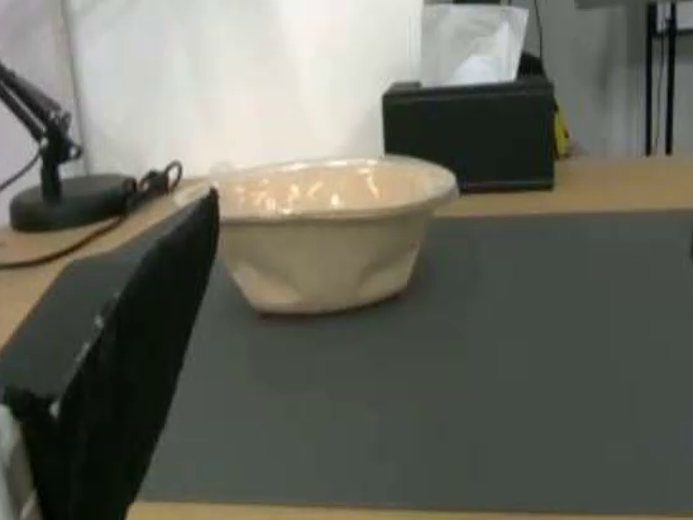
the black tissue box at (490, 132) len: 8 in
